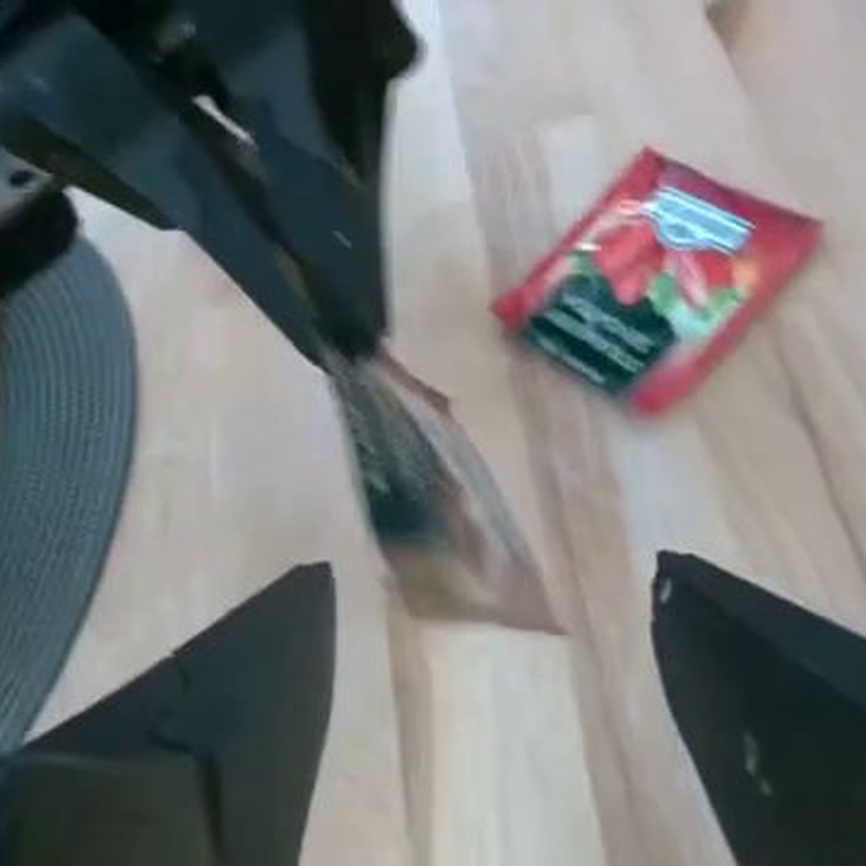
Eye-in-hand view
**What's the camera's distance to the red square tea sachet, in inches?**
9.1

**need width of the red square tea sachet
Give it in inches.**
2.9

